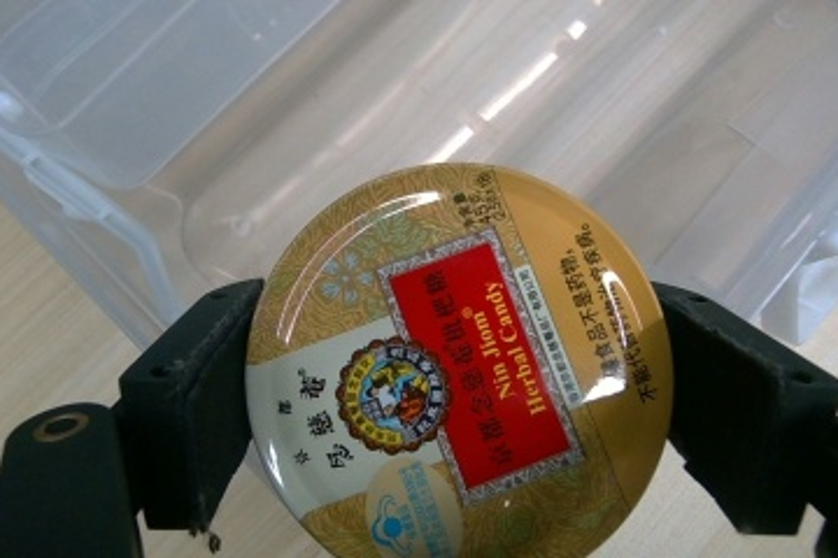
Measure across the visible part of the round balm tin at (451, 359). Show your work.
Actual size ≈ 6.6 cm
Edge pixels: (250, 359), (669, 359)
Apparent size = 669 - 250 = 419 px
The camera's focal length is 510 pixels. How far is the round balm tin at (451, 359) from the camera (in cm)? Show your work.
Depth = focal length × actual size / apparent size = 510 × 6.6 / 419 = 8.0 cm
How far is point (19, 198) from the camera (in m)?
0.238
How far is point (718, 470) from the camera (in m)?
0.076
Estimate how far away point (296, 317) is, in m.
0.079
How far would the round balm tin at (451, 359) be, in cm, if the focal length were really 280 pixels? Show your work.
Depth = focal length × actual size / apparent size = 280 × 6.6 / 419 = 4.4 cm
